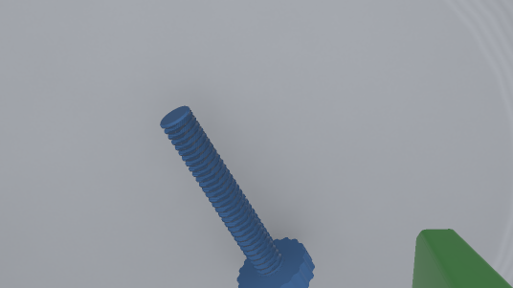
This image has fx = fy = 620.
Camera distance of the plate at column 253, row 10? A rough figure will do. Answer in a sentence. The distance between the lens and the plate at column 253, row 10 is 6 inches.
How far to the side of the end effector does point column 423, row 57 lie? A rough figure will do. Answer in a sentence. For the fingers to line up with point column 423, row 57, the hand should shift 2 inches right.
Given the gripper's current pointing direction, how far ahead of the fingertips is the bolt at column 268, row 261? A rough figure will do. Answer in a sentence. Counting only the direction the gripper points, the bolt at column 268, row 261 is ahead of the jaw tips by 2 inches.
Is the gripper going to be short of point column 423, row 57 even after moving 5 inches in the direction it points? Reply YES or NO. NO.
